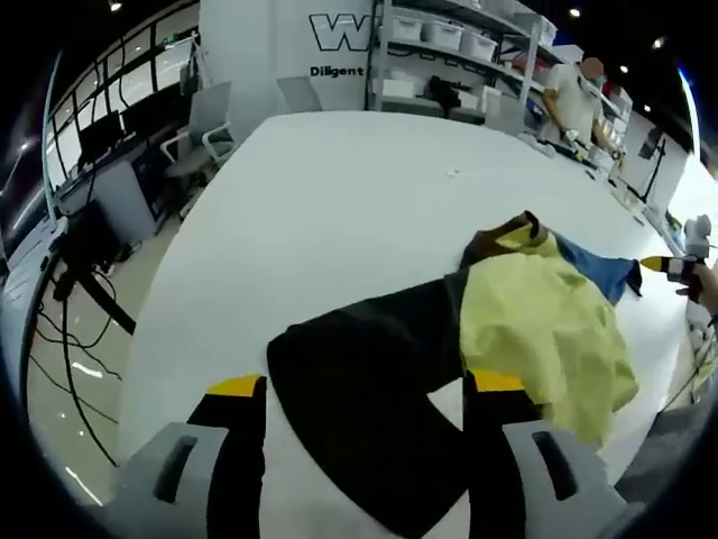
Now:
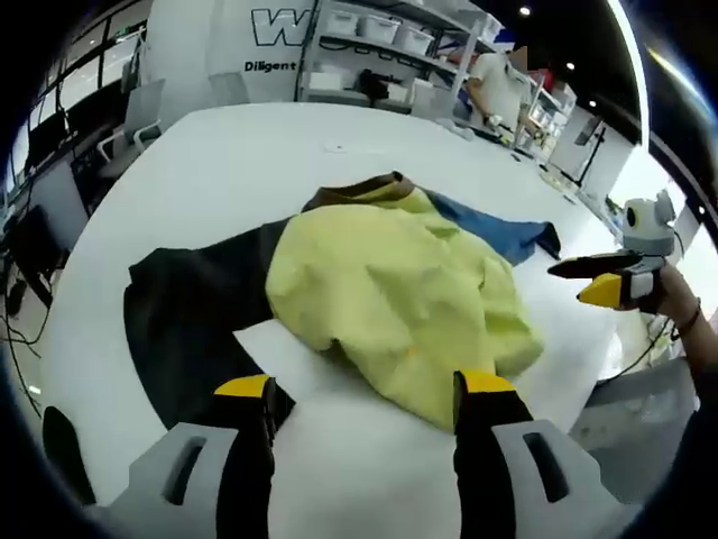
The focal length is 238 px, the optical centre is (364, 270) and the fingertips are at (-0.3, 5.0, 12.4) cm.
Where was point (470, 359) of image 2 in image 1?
[602, 407]
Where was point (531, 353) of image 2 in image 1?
[629, 393]
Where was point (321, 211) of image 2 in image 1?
[492, 263]
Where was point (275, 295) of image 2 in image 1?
[470, 355]
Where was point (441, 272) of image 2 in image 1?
[593, 331]
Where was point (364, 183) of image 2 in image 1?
[505, 225]
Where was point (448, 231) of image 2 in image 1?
[576, 280]
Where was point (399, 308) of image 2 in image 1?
[566, 365]
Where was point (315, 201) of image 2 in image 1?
[474, 247]
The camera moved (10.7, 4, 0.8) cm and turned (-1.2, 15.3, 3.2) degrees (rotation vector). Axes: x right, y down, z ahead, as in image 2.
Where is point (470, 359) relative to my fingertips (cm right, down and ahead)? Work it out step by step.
In image 1: (602, 407)
Lens distortion: too large to triangulate
Estimated depth ≈ 14.7 cm
Right of the camera ≈ 7.5 cm
Down from the camera ≈ 6.3 cm
Offset = (right, down, depth) − fingertips = (7.5, 6.3, 14.7) − (-0.3, 5.0, 12.4) = (7.8, 1.3, 2.3) cm
If I closed now, would that point be between the fingertips? no
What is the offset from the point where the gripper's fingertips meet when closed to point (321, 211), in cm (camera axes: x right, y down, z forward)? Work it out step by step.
In image 1: (492, 263)
Lens distortion: too large to triangulate
Estimated depth ≈ 23.1 cm
Right of the camera ≈ -4.3 cm
Down from the camera ≈ -5.9 cm
Offset = (right, down, depth) − fingertips = (-4.3, -5.9, 23.1) − (-0.3, 5.0, 12.4) = (-4.0, -10.9, 10.7) cm
If I closed now, would that point be between the fingertips? no
